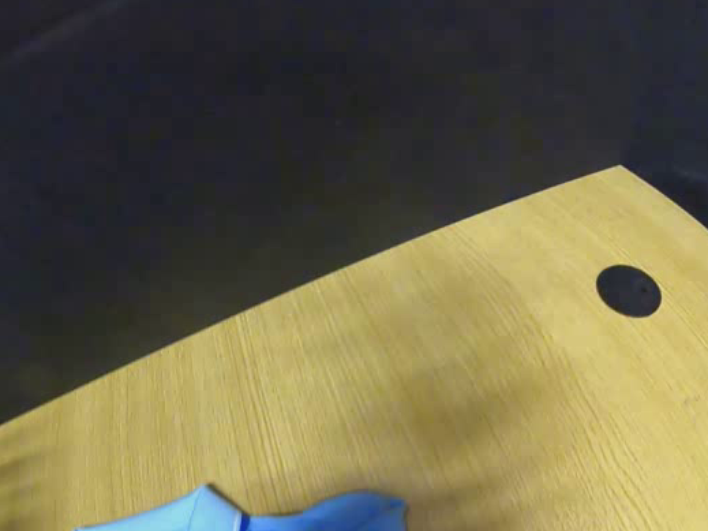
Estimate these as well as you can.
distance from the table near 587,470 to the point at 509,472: 5.4 cm.
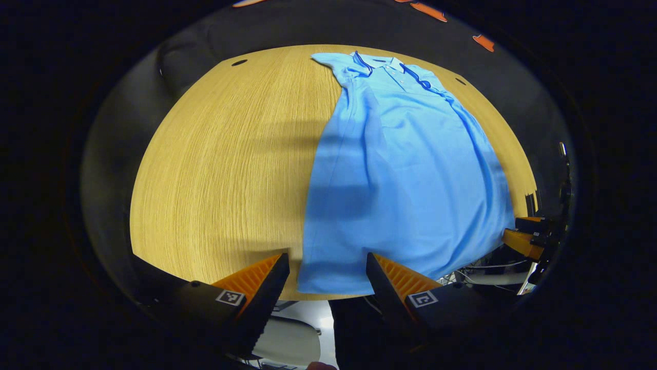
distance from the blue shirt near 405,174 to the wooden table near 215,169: 25.1 cm.
